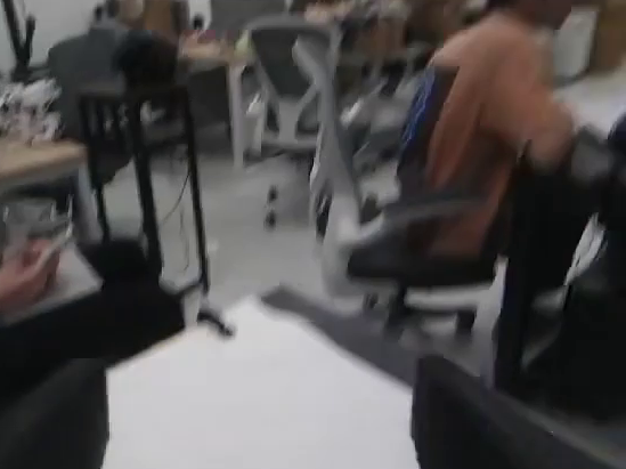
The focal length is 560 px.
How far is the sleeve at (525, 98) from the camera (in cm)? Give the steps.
True size ≈ 22.6 cm
Endpoints: (493, 77), (573, 131)
Size in the image = √((573 - 493)² + (131 - 77)²) = 97 px
Depth = focal length × true size / size in the image = 560 × 22.6 / 97 = 130.5 cm
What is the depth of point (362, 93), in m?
3.062
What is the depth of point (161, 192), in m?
3.428
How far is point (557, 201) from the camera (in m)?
1.298
